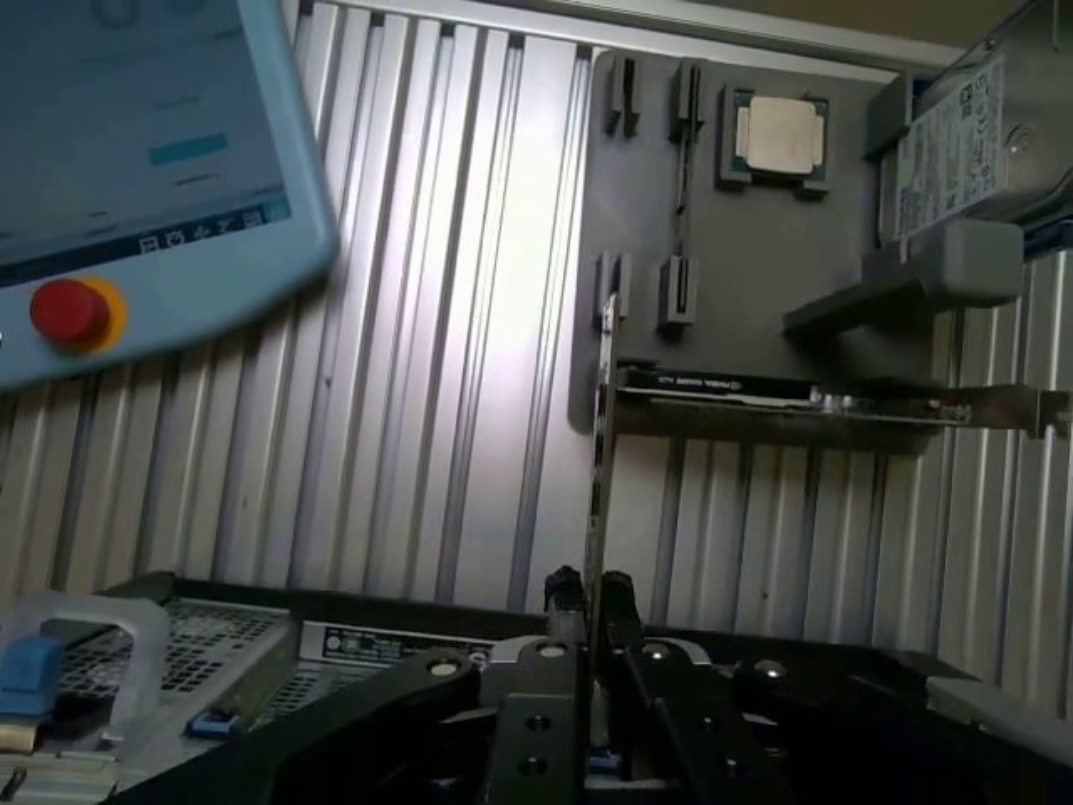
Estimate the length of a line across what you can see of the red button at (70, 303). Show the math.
Real size ≈ 2.9 cm
Opposite edges: (70, 280), (70, 344)
Size in pixels = 344 - 280 = 64 px
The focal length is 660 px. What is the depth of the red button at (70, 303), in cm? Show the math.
Depth = focal length * real size / size in pixels = 660 * 2.9 / 64 = 29.9 cm
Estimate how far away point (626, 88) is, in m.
0.36
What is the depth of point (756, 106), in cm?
36.3
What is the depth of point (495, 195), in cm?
37.0
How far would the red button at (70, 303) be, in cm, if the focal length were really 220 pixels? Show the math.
Depth = focal length * real size / size in pixels = 220 * 2.9 / 64 = 10.0 cm
